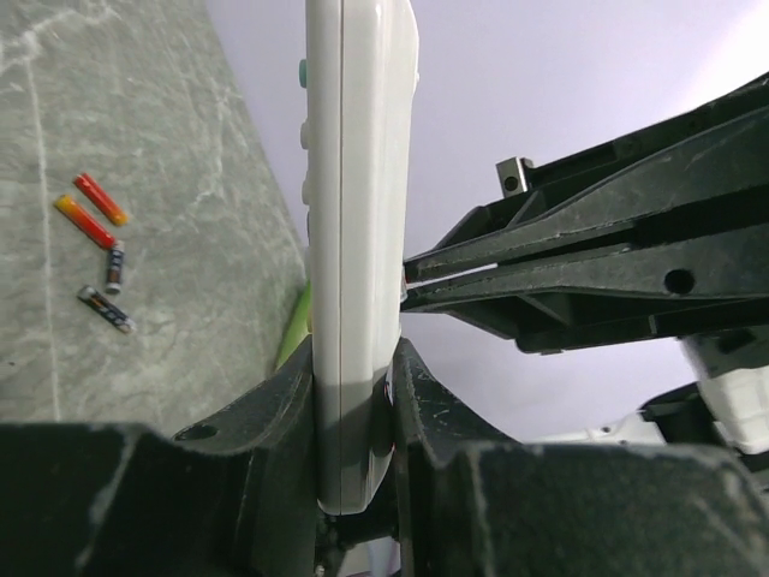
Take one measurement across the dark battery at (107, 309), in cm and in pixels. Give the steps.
Physical span: about 4.3 cm
Edge pixels: (82, 290), (134, 330)
Span in pixels = sqrt((134 - 82)^2 + (330 - 290)^2) = 66 px
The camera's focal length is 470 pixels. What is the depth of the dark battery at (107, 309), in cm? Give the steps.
Depth = focal length * physical span / span in pixels = 470 * 4.3 / 66 = 30.6 cm
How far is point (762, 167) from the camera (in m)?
0.127
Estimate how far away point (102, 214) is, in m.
0.348
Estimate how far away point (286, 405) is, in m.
0.091
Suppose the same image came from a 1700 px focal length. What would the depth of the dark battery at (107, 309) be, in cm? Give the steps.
Depth = focal length * physical span / span in pixels = 1700 * 4.3 / 66 = 110.8 cm
